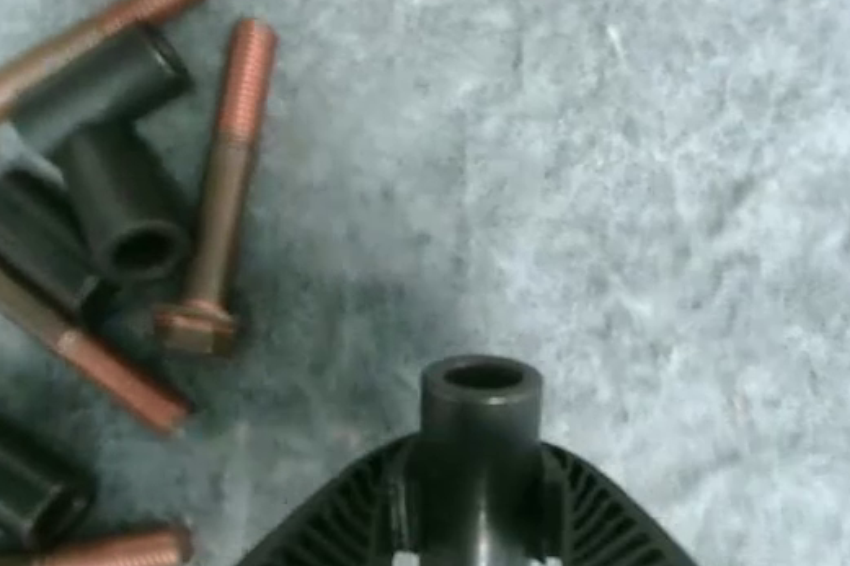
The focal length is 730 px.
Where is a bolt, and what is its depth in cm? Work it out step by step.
Position in the image: (196, 325)
Endpoints: (192, 351), (237, 24)
Size in pixels = √((237 − 192)² + (351 − 24)²) = 330 px
True size ≈ 7.2 cm
Distance from the camera = focal length × true size ÷ size in pixels = 730 × 7.2 ÷ 330 = 15.9 cm
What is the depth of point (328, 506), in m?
0.105
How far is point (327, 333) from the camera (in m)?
0.159
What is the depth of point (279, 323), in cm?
16.1
